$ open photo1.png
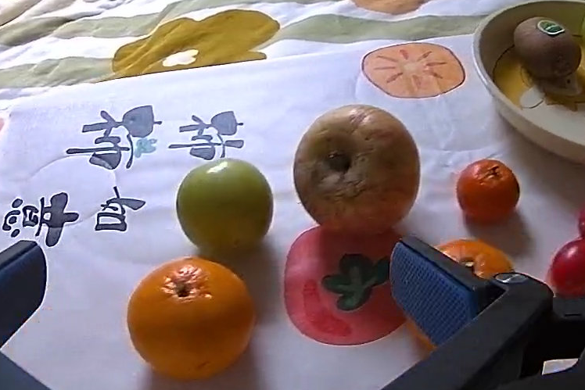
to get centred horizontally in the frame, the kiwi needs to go left.
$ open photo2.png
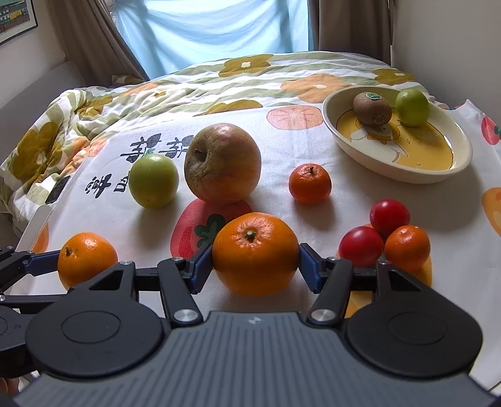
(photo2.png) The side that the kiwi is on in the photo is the right.
